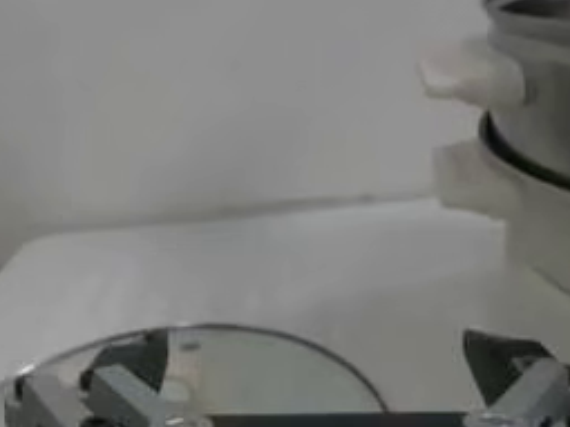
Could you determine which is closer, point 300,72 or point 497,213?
point 497,213

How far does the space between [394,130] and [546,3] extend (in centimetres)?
27.0

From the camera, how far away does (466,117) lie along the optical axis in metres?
0.685

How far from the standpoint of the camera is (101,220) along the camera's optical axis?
2.431 ft

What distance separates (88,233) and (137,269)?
0.374 ft

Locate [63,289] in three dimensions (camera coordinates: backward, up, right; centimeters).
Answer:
(-62.5, -6.4, -18.8)

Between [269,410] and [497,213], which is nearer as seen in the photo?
[497,213]

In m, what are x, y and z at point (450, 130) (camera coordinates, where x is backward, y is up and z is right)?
(-0.691, 0.078, 0.156)

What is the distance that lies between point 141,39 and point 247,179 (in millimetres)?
167

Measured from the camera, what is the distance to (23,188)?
0.733 m

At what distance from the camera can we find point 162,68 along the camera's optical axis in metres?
0.681

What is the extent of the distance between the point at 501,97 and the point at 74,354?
350 mm

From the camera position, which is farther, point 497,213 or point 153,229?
point 153,229

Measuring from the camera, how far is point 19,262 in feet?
2.248

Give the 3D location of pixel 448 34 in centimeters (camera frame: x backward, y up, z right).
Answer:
(-65.8, 16.2, 14.8)

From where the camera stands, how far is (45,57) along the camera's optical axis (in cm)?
68.2

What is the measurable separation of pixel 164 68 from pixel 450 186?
0.380 m

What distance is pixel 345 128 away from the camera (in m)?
0.695

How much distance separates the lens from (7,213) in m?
0.743

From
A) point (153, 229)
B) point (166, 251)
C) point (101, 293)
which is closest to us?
point (101, 293)

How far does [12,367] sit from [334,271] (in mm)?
253

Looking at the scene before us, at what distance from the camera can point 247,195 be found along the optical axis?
72.4cm

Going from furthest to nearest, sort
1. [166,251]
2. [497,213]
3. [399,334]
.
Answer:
[166,251], [399,334], [497,213]
